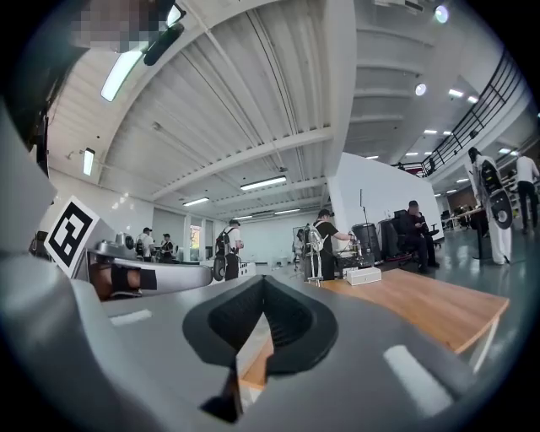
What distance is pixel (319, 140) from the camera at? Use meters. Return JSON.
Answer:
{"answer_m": 1.963}
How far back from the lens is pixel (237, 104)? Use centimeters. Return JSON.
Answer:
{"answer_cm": 144.1}
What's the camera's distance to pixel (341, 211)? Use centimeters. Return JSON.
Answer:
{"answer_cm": 302.8}
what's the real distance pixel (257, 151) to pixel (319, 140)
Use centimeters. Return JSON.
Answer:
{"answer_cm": 113.3}
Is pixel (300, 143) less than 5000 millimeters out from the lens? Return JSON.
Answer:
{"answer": true}
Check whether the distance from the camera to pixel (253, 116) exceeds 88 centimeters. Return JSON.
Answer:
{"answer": true}
